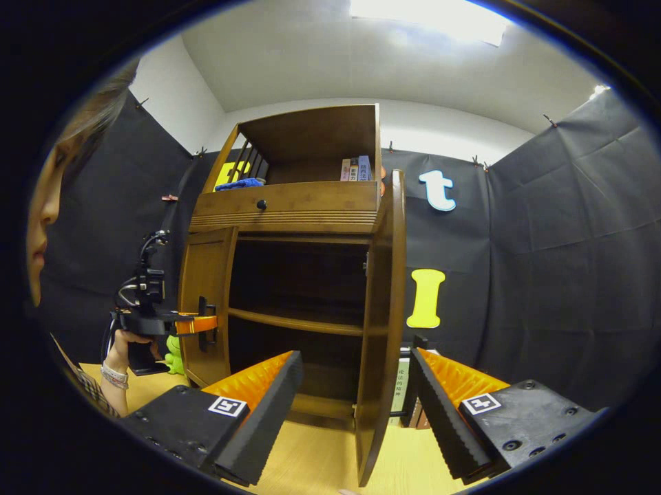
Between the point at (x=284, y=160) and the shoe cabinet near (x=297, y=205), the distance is 67.5 cm.
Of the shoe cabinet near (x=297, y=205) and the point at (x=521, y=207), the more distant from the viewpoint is the point at (x=521, y=207).
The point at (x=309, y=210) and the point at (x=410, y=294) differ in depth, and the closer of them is the point at (x=309, y=210).
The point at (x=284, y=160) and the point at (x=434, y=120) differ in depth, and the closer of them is the point at (x=284, y=160).
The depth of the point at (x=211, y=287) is 46.1 cm.
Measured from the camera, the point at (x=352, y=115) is 69.2 cm away.
